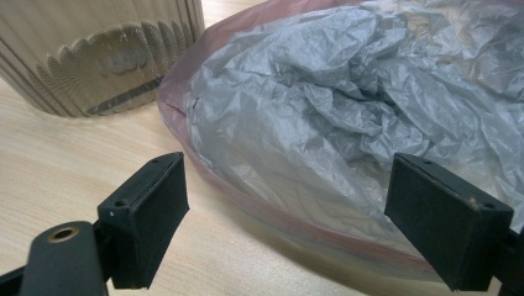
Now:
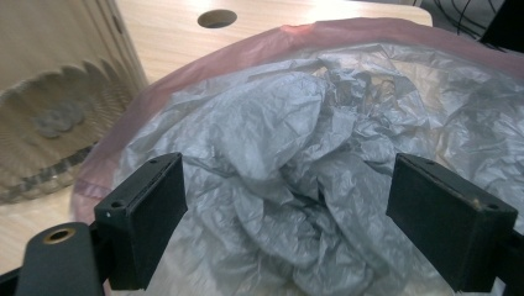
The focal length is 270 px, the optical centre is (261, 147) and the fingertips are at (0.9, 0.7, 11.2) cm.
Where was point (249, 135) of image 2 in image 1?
[312, 50]
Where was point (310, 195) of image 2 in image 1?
[371, 87]
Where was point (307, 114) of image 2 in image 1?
[364, 27]
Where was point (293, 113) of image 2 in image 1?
[352, 27]
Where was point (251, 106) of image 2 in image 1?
[312, 30]
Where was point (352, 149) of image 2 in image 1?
[402, 58]
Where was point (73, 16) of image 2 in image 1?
out of view
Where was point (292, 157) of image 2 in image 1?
[356, 53]
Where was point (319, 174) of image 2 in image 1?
[378, 68]
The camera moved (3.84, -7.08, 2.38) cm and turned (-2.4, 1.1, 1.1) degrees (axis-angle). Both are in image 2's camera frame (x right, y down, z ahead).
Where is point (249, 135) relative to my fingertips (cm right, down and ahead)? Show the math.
Match in image 1: (312, 50)
Lens distortion: small
With the camera's turn undone = (312, 50) rotated by (2.4, -1.1, -1.1) degrees = (305, 36)
Disparity in y = 36 - 135 = -99 px
Pixels from centre = 36 - 147 = -111 px
Depth = (focal length * move down - pixels from centre * move ahead) / disparity = (270 * (-7.08) - (-111) * 2.38) / (-99) = (-1911.6 - (-264.18)) / (-99) = -1647.42 / (-99) = 16.6 cm
Right of the camera = (x - centre x) * depth / focal length = (249 - 261) * 16.6 / 270 = -0.7 cm
Down from the camera = (y - centre y) * depth / focal length = (135 - 147) * 16.6 / 270 = -0.7 cm
Offset = (right, down, depth) - fingertips = (-0.7, -0.7, 16.6) - (0.9, 0.7, 11.2) = (-1.6, -1.4, 5.4) cm
Would the fingertips close on that exact spot? no
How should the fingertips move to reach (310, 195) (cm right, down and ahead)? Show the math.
Match in image 1: (371, 87)
Lens distortion: small
With the camera's turn undone = (371, 87) rotated by (2.4, -1.1, -1.1) degrees = (365, 73)
Disparity in y = 73 - 195 = -122 px
Pixels from centre = 73 - 147 = -74 px
Depth = (focal length * move down - pixels from centre * move ahead) / disparity = (270 * (-7.08) - (-74) * 2.38) / (-122) = (-1911.6 - (-176.12)) / (-122) = -1735.48 / (-122) = 14.2 cm
Right of the camera = (x - centre x) * depth / focal length = (310 - 261) * 14.2 / 270 = 2.6 cm
Down from the camera = (y - centre y) * depth / focal length = (195 - 147) * 14.2 / 270 = 2.5 cm
Offset = (right, down, depth) - fingertips = (2.6, 2.5, 14.2) - (0.9, 0.7, 11.2) = (1.7, 1.8, 3.0) cm
Would the fingertips close on that exact spot? no
